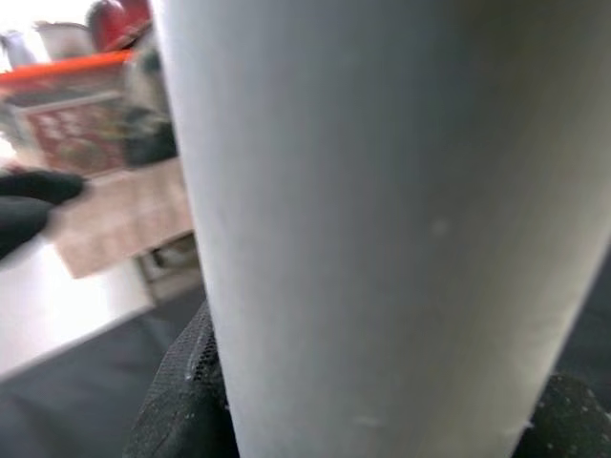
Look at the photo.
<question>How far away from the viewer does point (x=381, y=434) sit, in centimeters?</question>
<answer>about 6.1cm</answer>
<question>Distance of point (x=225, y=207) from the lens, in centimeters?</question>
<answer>about 5.3cm</answer>
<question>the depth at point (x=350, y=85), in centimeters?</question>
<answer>about 4.3cm</answer>
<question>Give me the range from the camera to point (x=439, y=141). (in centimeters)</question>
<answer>about 4.5cm</answer>
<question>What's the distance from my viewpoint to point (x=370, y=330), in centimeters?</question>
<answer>about 5.2cm</answer>
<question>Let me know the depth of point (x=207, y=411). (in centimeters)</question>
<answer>about 6.2cm</answer>
